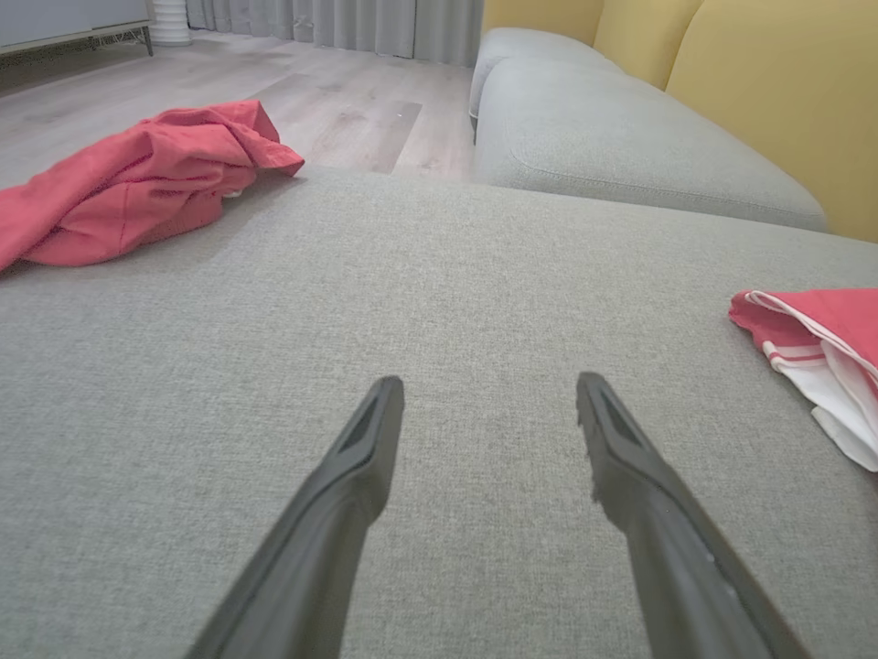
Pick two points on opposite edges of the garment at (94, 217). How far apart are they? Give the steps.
Real size ≈ 6.7 cm
Edge pixels: (71, 156), (110, 257)
Apparent size = √((110 − 71)² + (257 − 156)²) = 108 px
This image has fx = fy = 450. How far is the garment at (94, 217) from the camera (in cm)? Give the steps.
Distance = focal length × real size / apparent size = 450 × 6.7 / 108 = 27.9 cm
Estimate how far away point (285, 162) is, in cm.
38.7
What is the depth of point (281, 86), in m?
2.171
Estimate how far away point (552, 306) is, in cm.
28.5
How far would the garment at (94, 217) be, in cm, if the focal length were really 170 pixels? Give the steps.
Distance = focal length × real size / apparent size = 170 × 6.7 / 108 = 10.5 cm
